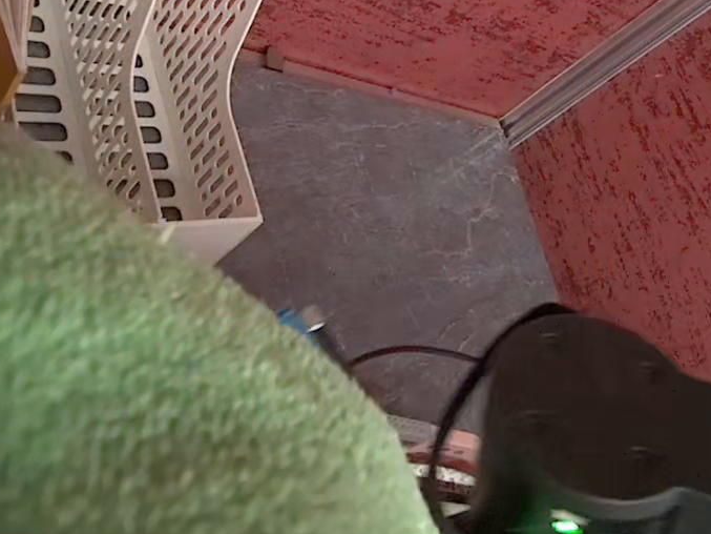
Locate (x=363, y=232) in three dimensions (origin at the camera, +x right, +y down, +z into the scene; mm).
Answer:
(8, -36, 720)

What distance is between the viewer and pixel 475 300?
79.5 cm

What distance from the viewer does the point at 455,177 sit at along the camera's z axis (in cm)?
85.8

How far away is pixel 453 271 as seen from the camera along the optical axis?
78.8cm

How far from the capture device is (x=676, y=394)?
203 mm

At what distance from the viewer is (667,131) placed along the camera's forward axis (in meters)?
0.865

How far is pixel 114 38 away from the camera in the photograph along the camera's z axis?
0.524m

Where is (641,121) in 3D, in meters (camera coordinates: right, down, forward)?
(0.368, -0.179, 0.892)

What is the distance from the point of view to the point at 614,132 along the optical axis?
36.28 inches

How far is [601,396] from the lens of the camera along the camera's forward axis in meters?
0.202

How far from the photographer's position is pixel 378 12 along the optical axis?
2.424 feet

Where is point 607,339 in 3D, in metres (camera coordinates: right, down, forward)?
(0.076, 0.019, 0.216)

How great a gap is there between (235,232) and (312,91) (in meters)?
0.272

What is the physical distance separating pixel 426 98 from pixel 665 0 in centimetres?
31.6
